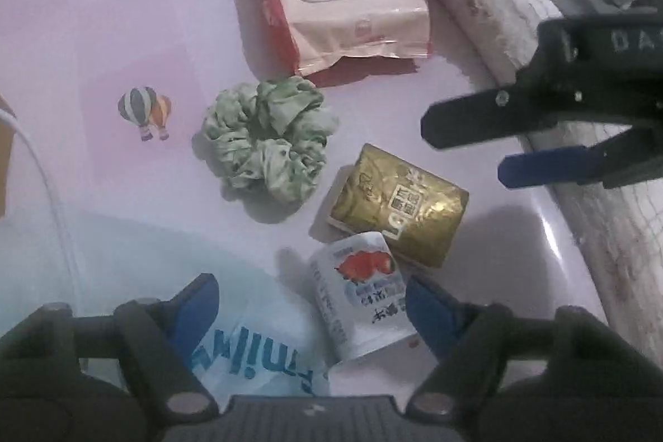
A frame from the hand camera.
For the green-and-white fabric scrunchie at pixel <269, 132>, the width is 78mm.
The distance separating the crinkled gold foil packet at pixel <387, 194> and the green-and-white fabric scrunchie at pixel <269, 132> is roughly 83mm.
